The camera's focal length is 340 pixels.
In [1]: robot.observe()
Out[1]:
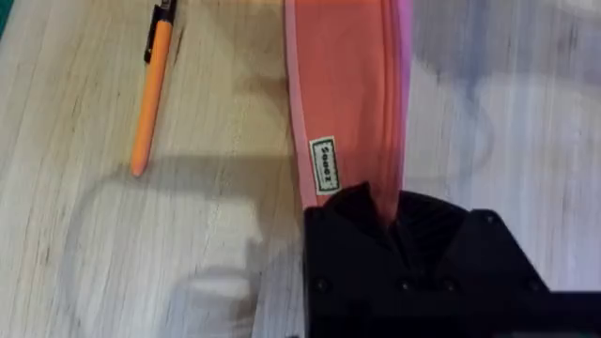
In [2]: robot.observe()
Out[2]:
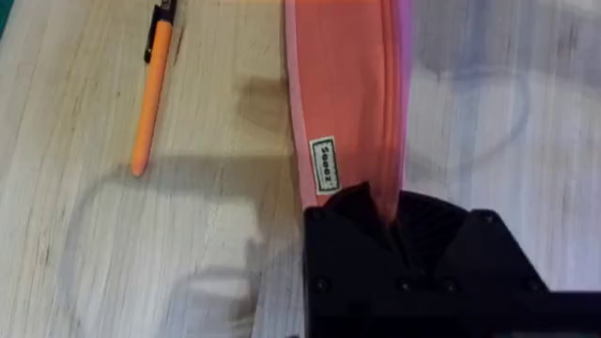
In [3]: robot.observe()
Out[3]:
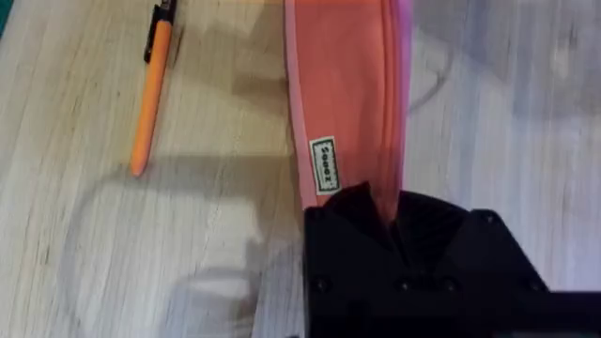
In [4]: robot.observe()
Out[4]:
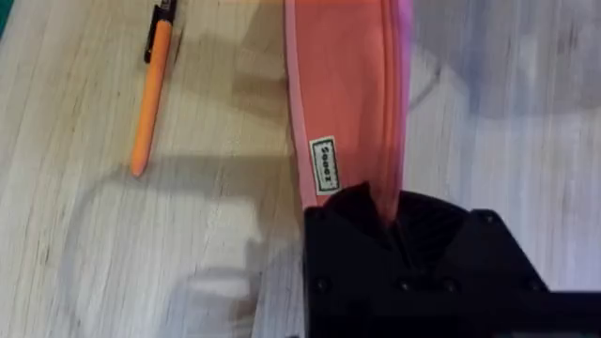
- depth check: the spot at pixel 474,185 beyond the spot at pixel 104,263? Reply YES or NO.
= YES
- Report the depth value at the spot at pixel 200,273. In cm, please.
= 24.5
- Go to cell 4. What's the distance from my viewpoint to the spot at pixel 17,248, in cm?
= 23.0
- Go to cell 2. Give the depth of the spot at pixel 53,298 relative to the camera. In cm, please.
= 23.0
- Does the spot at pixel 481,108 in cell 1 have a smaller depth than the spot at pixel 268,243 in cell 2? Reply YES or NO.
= NO
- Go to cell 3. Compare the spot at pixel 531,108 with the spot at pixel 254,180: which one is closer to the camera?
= spot at pixel 254,180
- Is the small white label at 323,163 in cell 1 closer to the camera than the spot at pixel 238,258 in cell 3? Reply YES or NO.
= YES
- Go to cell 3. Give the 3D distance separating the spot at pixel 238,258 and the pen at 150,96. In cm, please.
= 13.3
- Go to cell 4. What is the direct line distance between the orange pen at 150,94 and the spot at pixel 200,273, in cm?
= 13.4
